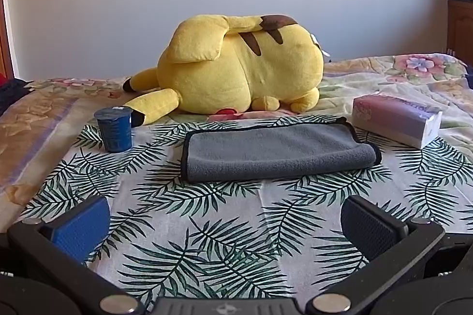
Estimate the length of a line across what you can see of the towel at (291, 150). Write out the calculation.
Real size ≈ 28.2 cm
Opposite edges: (181, 161), (368, 143)
Size in the image = √((368 - 181)² + (161 - 143)²) = 188 px
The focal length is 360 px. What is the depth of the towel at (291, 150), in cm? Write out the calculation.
Depth = focal length × real size / size in the image = 360 × 28.2 / 188 = 54.0 cm
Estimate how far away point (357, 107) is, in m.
0.645
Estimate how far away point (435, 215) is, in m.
0.382
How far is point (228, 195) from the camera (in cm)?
46.6
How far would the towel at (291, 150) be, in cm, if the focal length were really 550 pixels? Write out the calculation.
Depth = focal length × real size / size in the image = 550 × 28.2 / 188 = 82.5 cm
